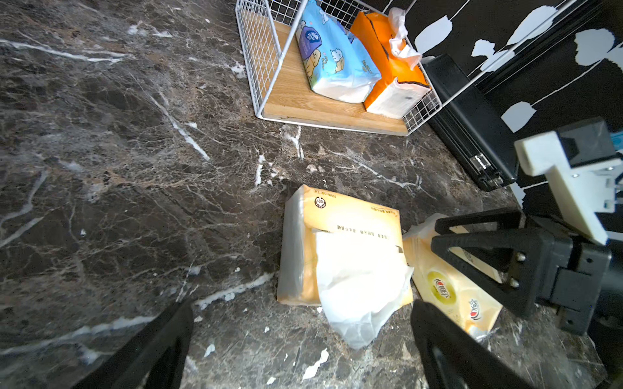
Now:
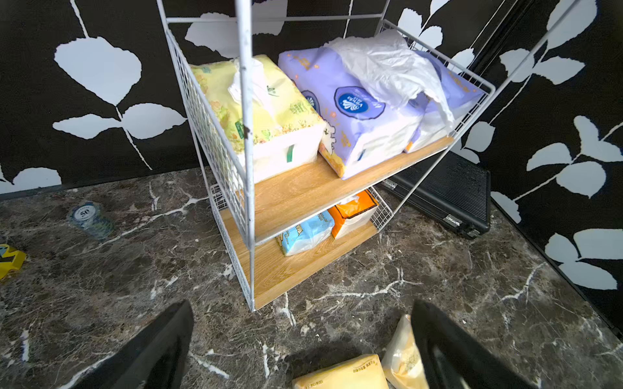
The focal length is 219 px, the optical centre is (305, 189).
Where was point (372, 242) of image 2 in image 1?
[398, 141]
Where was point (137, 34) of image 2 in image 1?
out of view
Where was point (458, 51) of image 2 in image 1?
[545, 3]
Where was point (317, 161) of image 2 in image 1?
out of view
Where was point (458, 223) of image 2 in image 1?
[485, 166]
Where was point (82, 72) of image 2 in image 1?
out of view
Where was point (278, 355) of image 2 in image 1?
[275, 173]
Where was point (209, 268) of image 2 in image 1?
[215, 53]
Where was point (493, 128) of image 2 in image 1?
[533, 111]
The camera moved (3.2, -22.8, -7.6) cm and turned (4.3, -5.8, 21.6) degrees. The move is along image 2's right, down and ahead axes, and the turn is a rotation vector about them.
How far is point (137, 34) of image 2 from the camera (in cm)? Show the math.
In image 1: out of view, so can't triangulate
Depth ≈ 32.1 cm
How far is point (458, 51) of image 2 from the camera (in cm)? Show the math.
In image 1: (545, 3)
Lens distortion: small, but non-square pixels can throw off triangulation
Depth ≈ 59.0 cm
